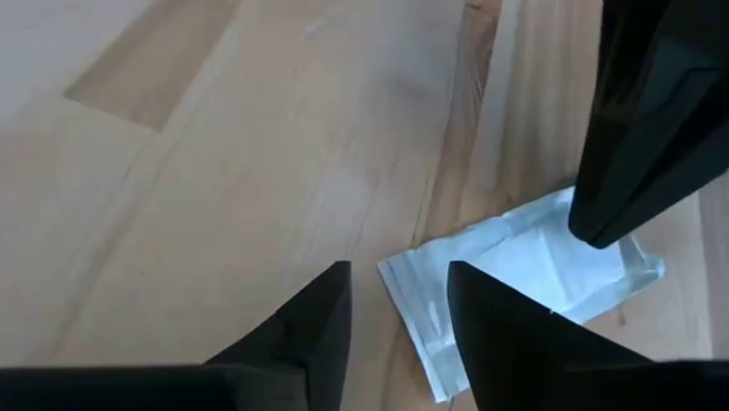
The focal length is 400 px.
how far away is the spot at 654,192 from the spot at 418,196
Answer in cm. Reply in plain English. Somewhere around 6.3 centimeters.
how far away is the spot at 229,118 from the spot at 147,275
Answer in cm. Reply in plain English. Somewhere around 5.1 centimeters.
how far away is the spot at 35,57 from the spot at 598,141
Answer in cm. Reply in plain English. Somewhere around 16.2 centimeters.
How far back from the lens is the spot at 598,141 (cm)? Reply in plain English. I'd estimate 10.6 centimeters.
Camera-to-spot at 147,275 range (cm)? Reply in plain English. Roughly 10.2 centimeters.
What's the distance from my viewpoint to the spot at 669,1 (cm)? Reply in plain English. About 8.6 centimeters from the camera.
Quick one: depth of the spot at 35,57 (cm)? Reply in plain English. Looks like 11.9 centimeters.
